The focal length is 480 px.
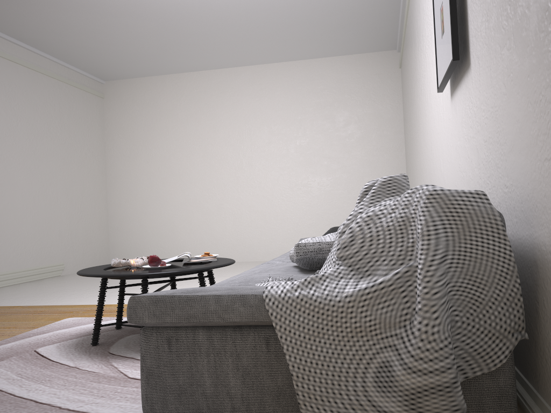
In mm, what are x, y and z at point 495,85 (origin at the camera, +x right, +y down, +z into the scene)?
(684, -414, 1621)

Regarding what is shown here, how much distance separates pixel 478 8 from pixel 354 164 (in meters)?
5.70

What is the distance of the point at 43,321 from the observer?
3611 mm

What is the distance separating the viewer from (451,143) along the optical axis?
8.80 feet

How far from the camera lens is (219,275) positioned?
19.9 feet

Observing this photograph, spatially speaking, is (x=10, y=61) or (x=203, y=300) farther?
(x=10, y=61)

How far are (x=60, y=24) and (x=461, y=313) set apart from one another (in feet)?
20.4

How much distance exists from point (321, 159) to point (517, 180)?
6224mm

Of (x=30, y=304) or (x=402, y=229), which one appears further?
(x=30, y=304)

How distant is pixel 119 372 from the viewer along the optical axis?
88.0 inches

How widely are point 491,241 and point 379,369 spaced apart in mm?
442

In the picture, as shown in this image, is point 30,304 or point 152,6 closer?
point 30,304

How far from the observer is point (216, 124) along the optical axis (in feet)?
26.0

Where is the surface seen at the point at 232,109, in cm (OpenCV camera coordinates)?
(-103, -161, 788)

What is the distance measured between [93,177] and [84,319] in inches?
193

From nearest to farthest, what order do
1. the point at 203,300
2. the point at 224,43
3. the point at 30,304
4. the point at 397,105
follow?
the point at 203,300, the point at 30,304, the point at 224,43, the point at 397,105

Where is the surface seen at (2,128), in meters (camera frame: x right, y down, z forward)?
(-3.70, -0.99, 6.05)

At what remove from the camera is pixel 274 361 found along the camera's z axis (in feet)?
4.47

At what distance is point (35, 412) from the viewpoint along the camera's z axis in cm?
181

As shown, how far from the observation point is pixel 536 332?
4.31 ft

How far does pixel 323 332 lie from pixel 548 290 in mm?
583

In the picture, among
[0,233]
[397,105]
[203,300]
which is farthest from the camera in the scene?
[397,105]

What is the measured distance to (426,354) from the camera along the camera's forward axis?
1.15 meters
